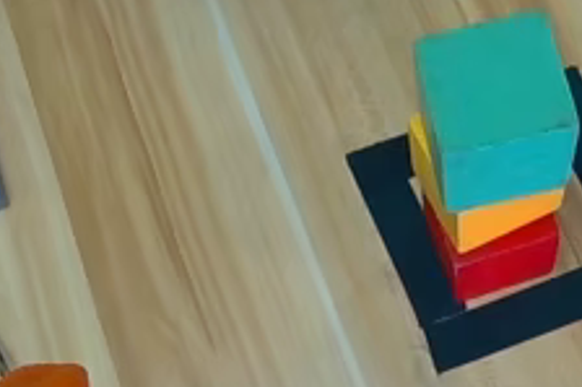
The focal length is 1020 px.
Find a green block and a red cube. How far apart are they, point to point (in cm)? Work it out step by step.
Green block: at (502, 118), depth ≈ 29.2 cm
Red cube: at (526, 255), depth ≈ 37.6 cm
Offset across the image ≈ 3.9 cm
Depth offset = 37.6 - 29.2 = 8.4 cm
Straight-line distance = sqrt(offset across the image^2 + depth offset^2) = sqrt(3.9^2 + 8.4^2) = 9.3 cm
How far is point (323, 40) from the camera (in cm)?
44.3
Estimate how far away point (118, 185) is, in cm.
43.5
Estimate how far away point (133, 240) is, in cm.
42.7
